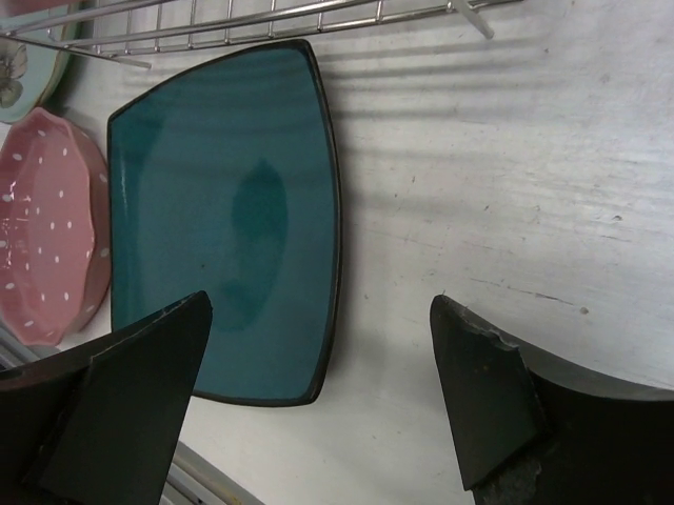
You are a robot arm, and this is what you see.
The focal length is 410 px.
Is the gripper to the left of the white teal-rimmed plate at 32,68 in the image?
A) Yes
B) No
B) No
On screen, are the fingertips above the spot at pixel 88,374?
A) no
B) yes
B) yes
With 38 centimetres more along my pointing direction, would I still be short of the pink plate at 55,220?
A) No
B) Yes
A) No
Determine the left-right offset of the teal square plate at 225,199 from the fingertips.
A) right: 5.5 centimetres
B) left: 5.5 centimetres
B) left: 5.5 centimetres
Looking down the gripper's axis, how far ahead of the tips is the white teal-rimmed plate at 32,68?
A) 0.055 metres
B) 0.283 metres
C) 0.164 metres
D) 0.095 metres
B) 0.283 metres
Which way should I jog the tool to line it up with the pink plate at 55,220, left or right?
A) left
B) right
A) left
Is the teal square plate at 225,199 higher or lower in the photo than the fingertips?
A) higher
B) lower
A) higher
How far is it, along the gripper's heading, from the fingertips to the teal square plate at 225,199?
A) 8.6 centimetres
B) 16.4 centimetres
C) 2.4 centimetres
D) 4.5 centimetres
A) 8.6 centimetres
